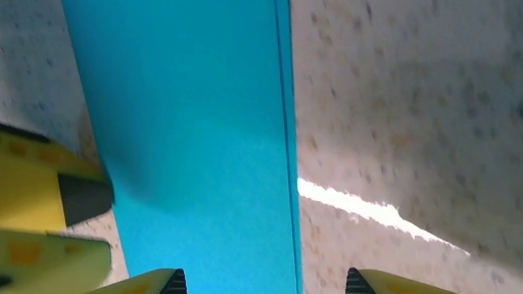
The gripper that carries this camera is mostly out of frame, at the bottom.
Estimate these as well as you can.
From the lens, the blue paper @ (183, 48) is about 5 inches away.
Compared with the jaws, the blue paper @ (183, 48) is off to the left.
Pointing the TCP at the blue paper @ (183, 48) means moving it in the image up.
